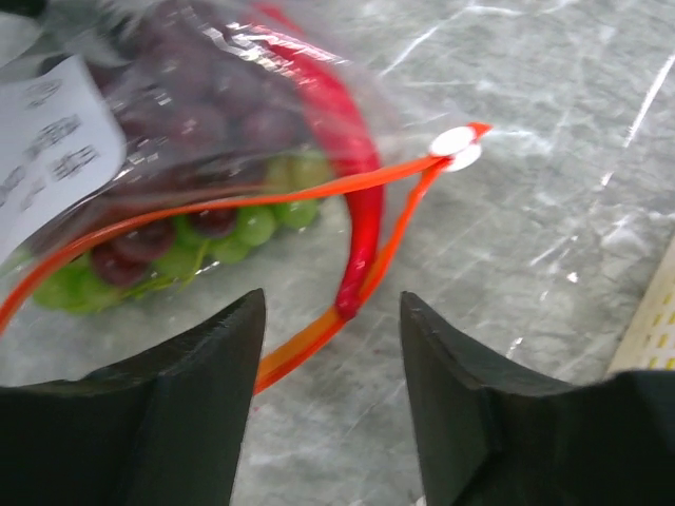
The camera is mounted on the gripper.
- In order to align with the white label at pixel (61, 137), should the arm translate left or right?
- Left
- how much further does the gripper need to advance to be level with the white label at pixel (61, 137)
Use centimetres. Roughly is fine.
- ~2 cm
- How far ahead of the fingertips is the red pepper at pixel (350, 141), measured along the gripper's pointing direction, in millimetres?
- ~55 mm
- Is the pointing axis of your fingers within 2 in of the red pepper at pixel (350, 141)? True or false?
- True
